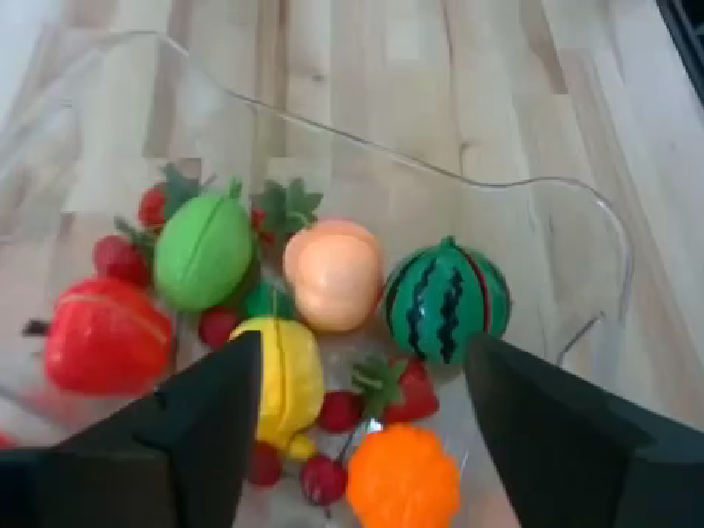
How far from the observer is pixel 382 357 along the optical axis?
10.32 inches

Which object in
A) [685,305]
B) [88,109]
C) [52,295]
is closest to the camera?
[52,295]

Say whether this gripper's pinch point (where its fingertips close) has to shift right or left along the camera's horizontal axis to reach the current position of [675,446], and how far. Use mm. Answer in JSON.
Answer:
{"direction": "right", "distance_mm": 37}

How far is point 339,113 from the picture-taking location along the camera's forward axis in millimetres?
344

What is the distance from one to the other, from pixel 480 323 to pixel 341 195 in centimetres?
13.3

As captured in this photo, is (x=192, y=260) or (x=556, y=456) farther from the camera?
(x=192, y=260)

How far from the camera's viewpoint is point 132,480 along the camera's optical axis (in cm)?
4.7

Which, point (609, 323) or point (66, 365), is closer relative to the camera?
point (66, 365)

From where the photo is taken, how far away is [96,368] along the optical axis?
0.21m

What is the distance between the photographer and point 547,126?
0.35 m

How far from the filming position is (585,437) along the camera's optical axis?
0.07 metres

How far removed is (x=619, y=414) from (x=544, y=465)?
0.01 meters

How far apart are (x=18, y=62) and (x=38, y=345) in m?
0.23

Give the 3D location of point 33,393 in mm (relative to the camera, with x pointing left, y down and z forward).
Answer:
(174, 71, 245)

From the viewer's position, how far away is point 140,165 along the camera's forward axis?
31.4cm

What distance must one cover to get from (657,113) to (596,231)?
0.399ft

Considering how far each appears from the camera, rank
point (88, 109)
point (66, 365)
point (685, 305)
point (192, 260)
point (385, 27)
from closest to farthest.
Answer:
point (66, 365), point (192, 260), point (685, 305), point (88, 109), point (385, 27)

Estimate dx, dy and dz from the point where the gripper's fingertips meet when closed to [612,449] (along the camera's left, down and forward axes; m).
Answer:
(-0.030, 0.004, -0.047)

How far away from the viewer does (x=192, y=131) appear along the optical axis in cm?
32.8

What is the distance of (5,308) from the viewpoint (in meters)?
0.26

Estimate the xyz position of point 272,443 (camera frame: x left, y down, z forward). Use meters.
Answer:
(0.039, 0.087, 0.226)

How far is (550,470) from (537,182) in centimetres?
28.2

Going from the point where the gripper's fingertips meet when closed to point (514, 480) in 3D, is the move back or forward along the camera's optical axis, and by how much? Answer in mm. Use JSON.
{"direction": "back", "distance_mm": 23}

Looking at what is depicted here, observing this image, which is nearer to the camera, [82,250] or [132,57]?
[82,250]

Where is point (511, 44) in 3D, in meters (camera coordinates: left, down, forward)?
(-0.125, -0.174, 0.384)

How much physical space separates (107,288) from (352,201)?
0.16 metres

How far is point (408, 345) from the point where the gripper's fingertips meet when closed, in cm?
12.9
